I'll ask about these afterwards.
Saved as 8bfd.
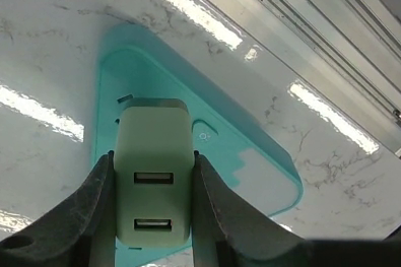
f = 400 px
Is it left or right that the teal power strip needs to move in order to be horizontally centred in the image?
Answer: Right
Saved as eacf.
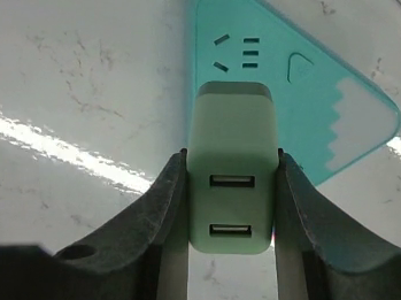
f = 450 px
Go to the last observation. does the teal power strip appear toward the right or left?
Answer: Right
